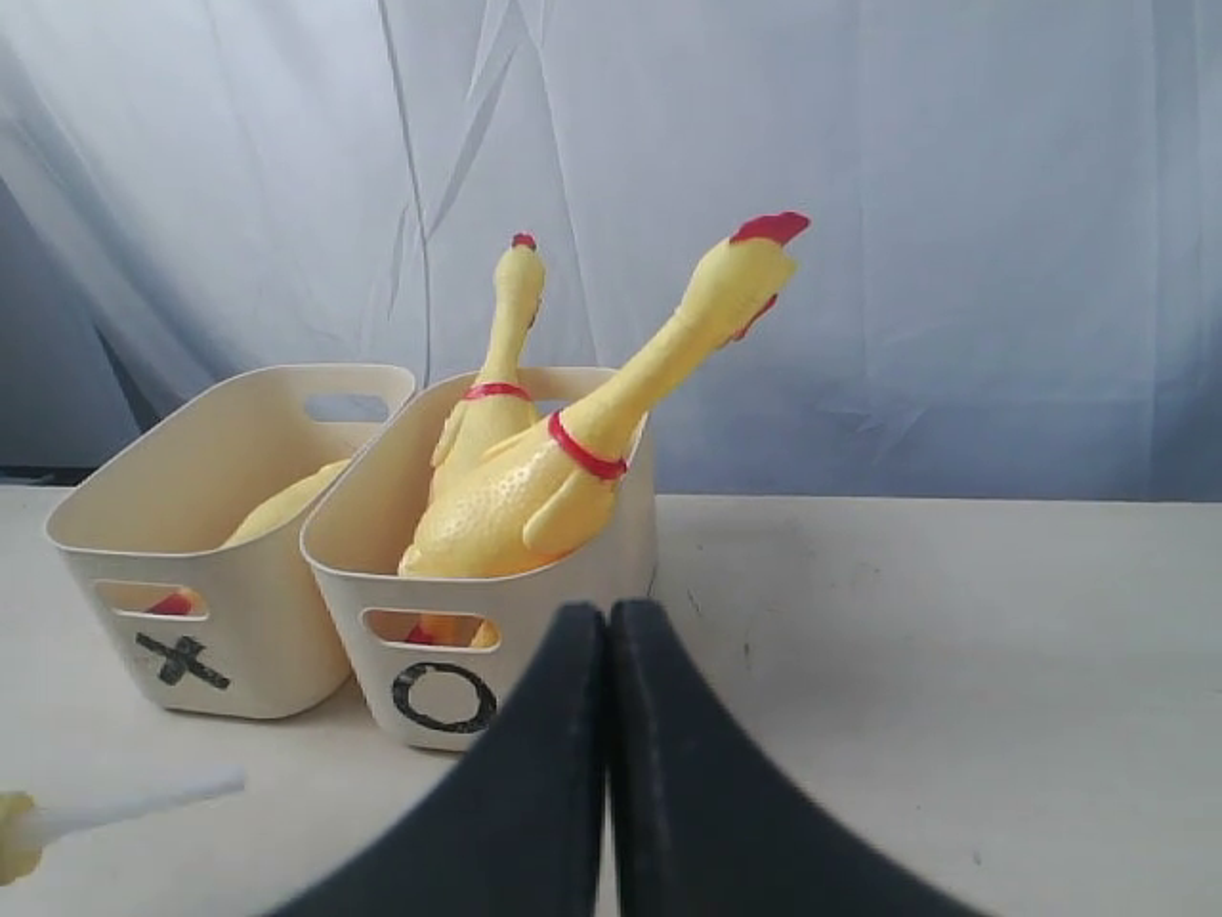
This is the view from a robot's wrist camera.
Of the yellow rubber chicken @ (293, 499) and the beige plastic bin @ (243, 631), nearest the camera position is the beige plastic bin.
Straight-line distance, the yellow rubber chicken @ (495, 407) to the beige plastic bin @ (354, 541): 0.127 m.
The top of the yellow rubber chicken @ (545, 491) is 0.289 m above the work surface.
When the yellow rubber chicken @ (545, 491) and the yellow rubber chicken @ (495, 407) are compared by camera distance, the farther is the yellow rubber chicken @ (495, 407).
